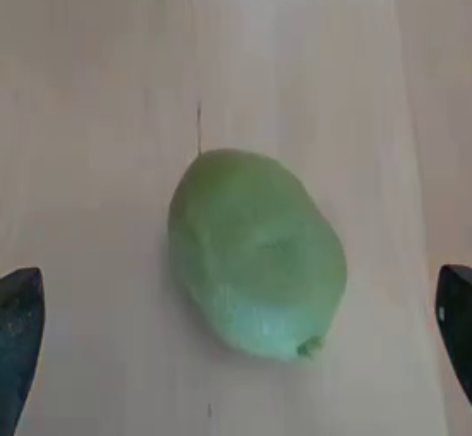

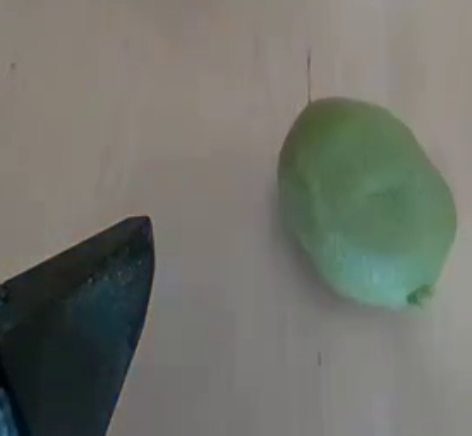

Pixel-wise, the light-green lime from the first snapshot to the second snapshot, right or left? right
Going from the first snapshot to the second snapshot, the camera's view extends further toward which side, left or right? left
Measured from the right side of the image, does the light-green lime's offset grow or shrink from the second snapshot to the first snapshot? grow
